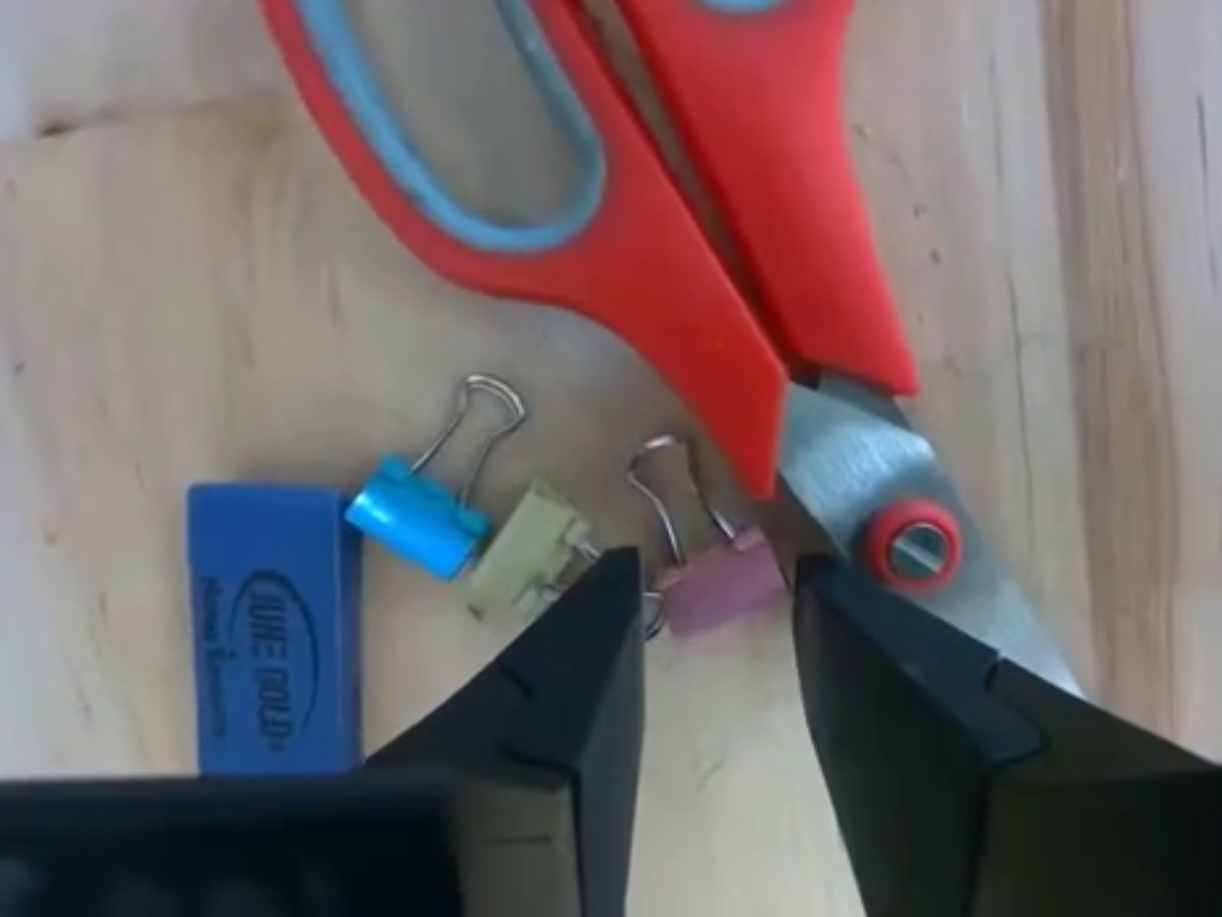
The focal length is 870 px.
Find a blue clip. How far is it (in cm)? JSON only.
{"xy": [420, 507], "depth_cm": 10.4}
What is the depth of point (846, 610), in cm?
8.9
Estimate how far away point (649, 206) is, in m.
0.092
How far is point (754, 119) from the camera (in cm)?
8.8
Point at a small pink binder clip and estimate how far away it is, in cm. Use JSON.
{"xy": [701, 581], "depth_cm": 10.4}
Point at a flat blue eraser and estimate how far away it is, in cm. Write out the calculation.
Position in the image: (272, 631)
Opposite edges: (194, 629), (360, 627)
Span in pixels = √((360 - 194)² + (629 - 627)²) = 166 px
True span ≈ 2.0 cm
Distance from the camera = focal length × true span / span in pixels = 870 × 2.0 / 166 = 10.5 cm
